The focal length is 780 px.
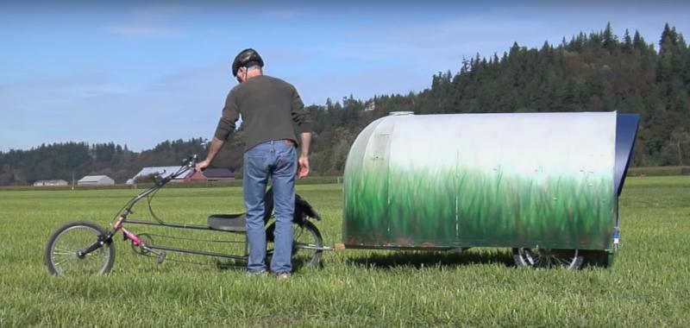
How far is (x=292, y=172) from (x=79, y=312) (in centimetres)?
268

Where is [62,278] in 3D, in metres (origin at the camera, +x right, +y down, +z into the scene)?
(-2.51, 1.01, 6.95)

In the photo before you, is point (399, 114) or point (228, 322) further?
point (399, 114)

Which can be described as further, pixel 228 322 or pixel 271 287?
pixel 271 287

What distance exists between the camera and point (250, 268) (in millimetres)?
7578

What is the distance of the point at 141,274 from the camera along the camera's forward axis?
7.47m

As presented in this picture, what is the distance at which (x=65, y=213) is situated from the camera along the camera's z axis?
27453 millimetres

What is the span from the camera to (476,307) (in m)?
5.52

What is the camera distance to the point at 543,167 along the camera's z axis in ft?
25.9

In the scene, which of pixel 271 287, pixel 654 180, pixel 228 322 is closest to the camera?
pixel 228 322

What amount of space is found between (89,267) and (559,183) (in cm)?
479

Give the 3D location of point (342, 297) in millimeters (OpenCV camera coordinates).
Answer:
(-16, 1016, 5977)

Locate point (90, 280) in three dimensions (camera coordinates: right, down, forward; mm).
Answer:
(-2185, 1002, 6719)

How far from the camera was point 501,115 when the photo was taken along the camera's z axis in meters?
8.61

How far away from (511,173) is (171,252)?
4066 mm

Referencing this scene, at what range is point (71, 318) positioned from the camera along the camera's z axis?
530 cm

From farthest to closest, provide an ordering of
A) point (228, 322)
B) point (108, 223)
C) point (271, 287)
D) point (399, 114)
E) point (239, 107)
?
1. point (108, 223)
2. point (399, 114)
3. point (239, 107)
4. point (271, 287)
5. point (228, 322)

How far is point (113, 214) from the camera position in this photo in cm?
2686

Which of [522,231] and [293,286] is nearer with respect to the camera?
[293,286]

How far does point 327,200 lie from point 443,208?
3271cm

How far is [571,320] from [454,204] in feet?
9.78

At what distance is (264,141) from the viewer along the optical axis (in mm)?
7379

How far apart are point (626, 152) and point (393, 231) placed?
8.15ft
